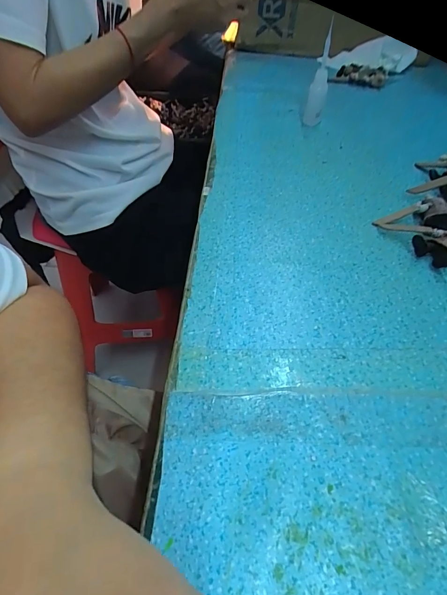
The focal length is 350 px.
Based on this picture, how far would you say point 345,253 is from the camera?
1.044 feet

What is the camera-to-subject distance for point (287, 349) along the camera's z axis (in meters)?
0.253

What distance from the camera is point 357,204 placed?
368mm

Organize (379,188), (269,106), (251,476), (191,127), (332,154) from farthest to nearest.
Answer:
1. (191,127)
2. (269,106)
3. (332,154)
4. (379,188)
5. (251,476)

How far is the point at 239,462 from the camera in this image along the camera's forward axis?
20.3 cm

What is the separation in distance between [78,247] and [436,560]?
0.647 metres

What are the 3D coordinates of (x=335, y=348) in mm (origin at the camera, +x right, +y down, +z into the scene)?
(82, 37, 255)

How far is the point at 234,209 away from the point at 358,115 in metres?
0.298

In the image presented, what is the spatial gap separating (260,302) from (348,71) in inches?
19.92

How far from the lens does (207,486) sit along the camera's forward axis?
19.4 cm

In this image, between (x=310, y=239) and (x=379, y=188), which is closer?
(x=310, y=239)

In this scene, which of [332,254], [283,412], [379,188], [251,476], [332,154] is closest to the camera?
[251,476]

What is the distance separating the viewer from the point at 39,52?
0.405 metres

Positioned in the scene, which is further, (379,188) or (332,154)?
(332,154)

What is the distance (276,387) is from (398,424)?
0.078 metres

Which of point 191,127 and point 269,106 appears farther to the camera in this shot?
point 191,127

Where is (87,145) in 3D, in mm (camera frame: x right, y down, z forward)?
(-208, -234, 533)

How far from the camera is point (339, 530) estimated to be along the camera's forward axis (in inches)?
7.18

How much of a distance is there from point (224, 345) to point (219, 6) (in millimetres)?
409

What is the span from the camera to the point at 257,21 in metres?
0.554

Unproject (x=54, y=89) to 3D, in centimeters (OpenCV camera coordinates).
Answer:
(-18.9, -23.2, 38.7)

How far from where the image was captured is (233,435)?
21.3cm

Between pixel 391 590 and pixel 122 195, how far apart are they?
0.551m
